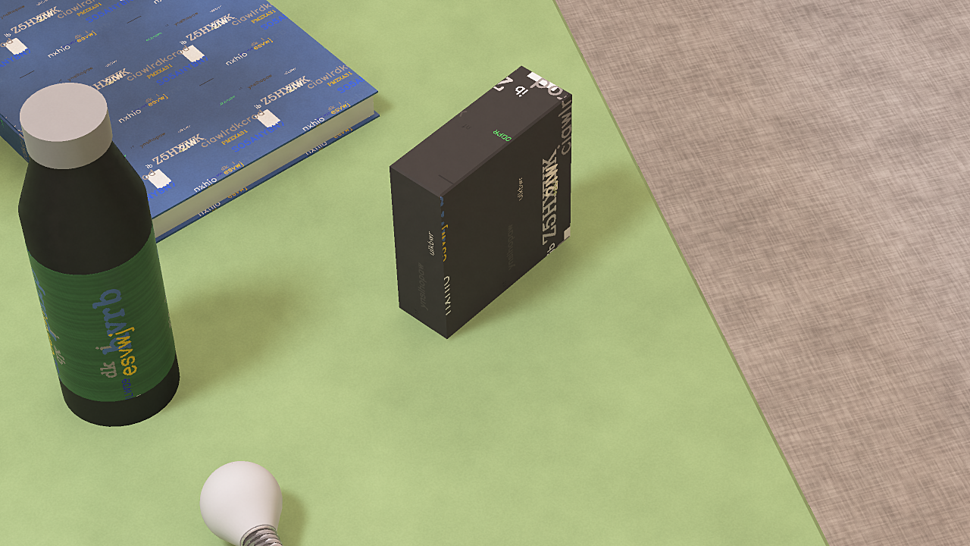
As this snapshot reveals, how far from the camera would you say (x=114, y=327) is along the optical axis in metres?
0.802

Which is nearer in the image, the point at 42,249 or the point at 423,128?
the point at 42,249

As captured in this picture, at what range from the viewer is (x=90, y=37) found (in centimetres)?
97.7

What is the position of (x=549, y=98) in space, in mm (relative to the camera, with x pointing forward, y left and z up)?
(847, -25, 67)

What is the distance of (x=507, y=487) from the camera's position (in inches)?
32.20

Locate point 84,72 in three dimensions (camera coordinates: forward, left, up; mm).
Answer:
(961, 175, 88)

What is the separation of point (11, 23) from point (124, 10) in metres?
0.051

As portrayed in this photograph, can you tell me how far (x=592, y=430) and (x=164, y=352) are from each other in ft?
0.542

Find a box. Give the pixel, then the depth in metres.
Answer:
[482, 200], 0.836 metres

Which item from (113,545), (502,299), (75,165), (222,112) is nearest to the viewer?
(75,165)

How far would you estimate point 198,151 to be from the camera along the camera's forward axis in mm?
925

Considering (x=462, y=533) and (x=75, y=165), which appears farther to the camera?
(x=462, y=533)

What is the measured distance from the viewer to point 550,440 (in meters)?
0.833

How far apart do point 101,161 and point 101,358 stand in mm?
87

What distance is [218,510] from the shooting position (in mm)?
783

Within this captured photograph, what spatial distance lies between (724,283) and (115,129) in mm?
1025

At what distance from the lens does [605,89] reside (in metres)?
2.066

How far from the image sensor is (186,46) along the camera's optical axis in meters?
0.972
